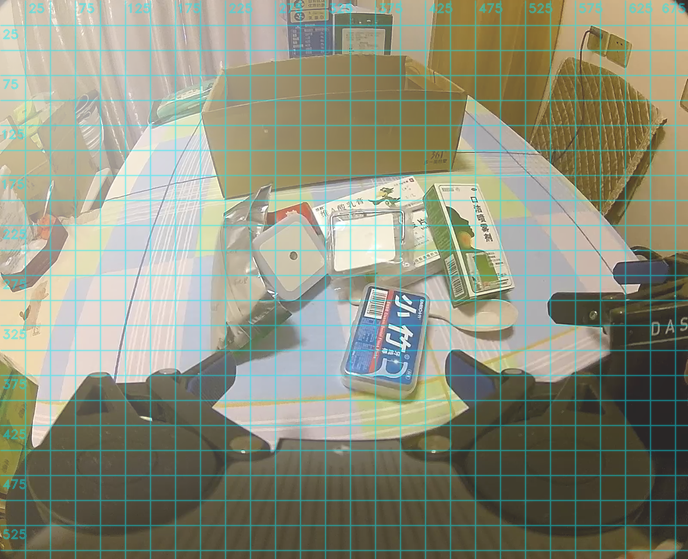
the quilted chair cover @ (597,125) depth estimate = 64.8 cm.
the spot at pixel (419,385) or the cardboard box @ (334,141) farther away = The cardboard box @ (334,141).
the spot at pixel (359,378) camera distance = 22.1 cm.
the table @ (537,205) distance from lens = 40.7 cm.
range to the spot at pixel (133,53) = 104.4 cm.
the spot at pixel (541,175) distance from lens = 46.8 cm.
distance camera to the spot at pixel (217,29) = 110.9 cm.
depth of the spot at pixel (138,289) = 30.7 cm.
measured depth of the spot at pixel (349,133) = 37.2 cm.
